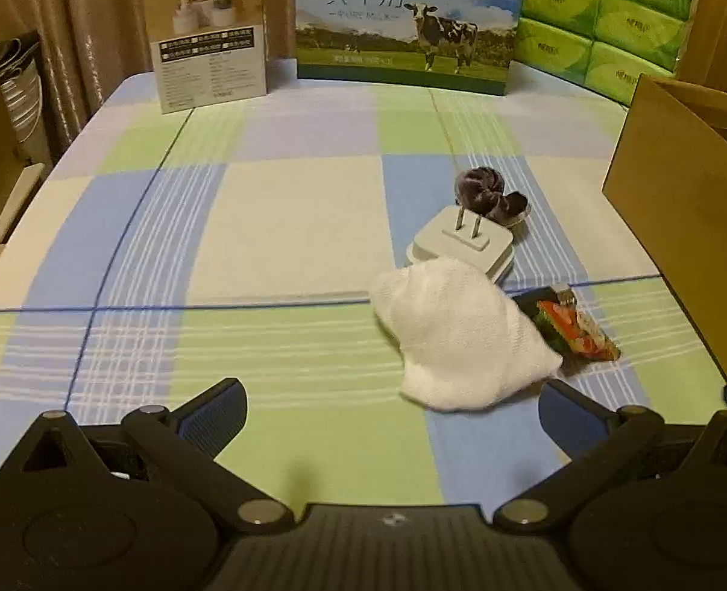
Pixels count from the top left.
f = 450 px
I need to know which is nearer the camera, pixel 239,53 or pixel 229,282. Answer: Pixel 229,282.
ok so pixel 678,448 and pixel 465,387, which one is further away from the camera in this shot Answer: Pixel 465,387 is further away.
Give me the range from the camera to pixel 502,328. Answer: 8.8 inches, roughly.
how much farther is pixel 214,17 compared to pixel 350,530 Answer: by 13.3 inches
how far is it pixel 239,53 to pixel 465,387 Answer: I get 16.8 inches.
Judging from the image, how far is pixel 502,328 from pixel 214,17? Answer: About 16.8 inches.
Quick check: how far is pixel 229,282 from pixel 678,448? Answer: They're about 10.9 inches apart.
